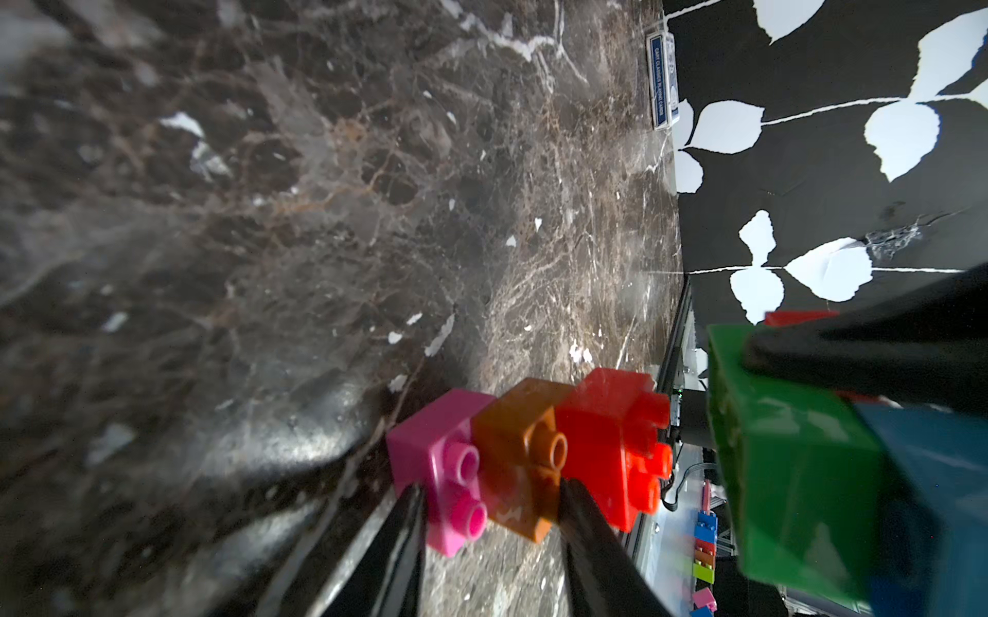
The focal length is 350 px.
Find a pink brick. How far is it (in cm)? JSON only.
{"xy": [434, 455], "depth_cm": 9.1}
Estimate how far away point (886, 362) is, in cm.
7.0
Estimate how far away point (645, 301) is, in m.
0.37
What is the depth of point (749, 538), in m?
0.07
